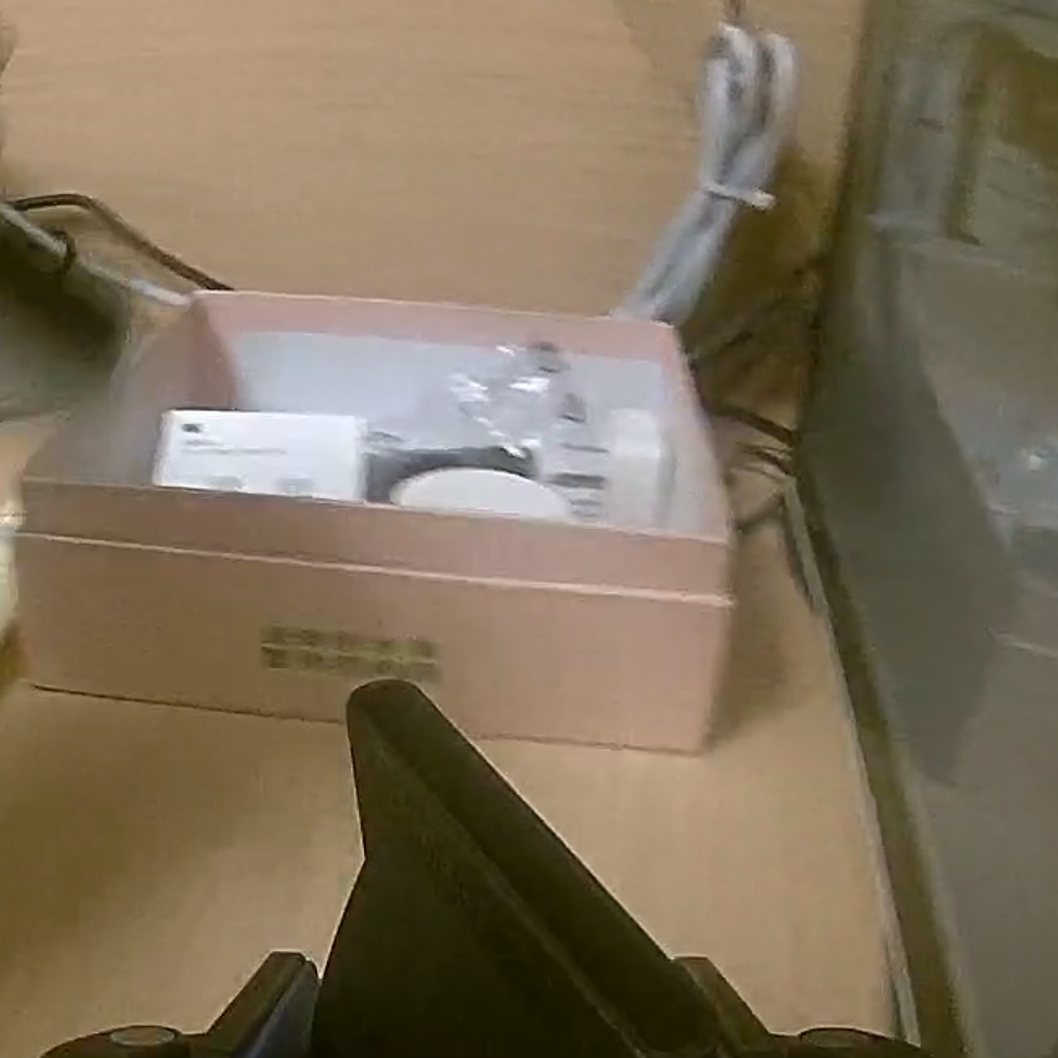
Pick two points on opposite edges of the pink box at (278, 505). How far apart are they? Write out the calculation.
True size ≈ 19.3 cm
Edges: (23, 485), (732, 542)
Size in the image = √((732 − 23)² + (542 − 485)²) = 711 px
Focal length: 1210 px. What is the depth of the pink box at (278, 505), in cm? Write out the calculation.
Distance = focal length × true size ÷ size in the image = 1210 × 19.3 ÷ 711 = 32.8 cm
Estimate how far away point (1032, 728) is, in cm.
21.2
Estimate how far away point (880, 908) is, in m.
0.298
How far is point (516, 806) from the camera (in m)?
0.112
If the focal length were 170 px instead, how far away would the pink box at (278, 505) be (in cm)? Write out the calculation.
Distance = focal length × true size ÷ size in the image = 170 × 19.3 ÷ 711 = 4.6 cm
